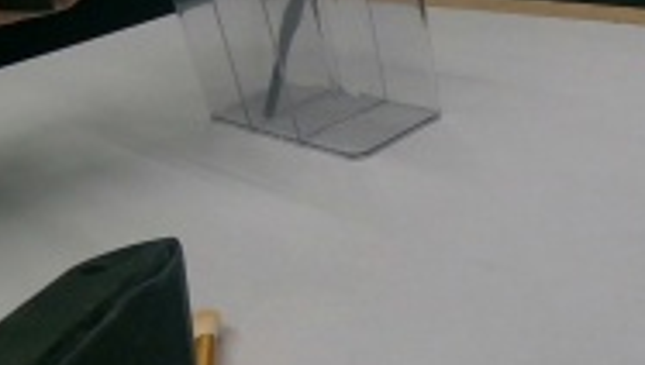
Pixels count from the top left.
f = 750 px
Query: How far is the point at [619, 63] from me, looking through this camera, in inches?
Result: 15.4 inches
Query: depth check: the point at [87, 56] vs the point at [112, 266], which is farther
Result: the point at [87, 56]
Query: Please report how much more distance separates the camera from the point at [350, 18] than from the point at [384, 339]. (in inches)
Result: 4.0 inches
Query: The point at [439, 256] vs the point at [105, 187], which is nearer the lens?
Result: the point at [439, 256]
Query: what is distance between the point at [105, 187] and the point at [112, 266]
(in inches)
Result: 12.0 inches
